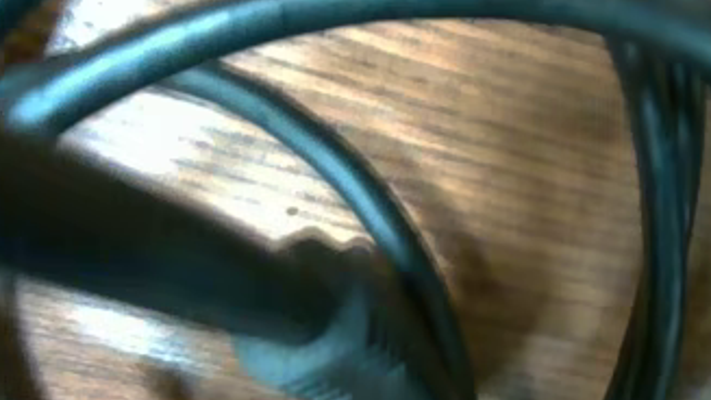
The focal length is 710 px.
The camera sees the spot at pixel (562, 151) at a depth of 10.6 centimeters.
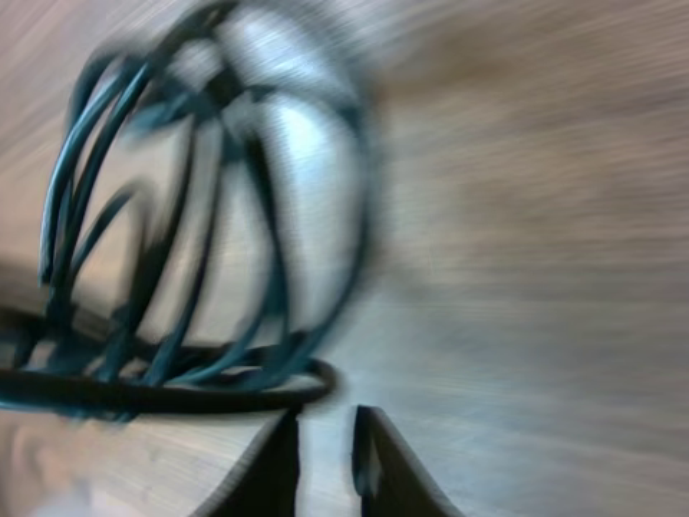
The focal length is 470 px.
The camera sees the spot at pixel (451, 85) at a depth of 19.6 centimeters.
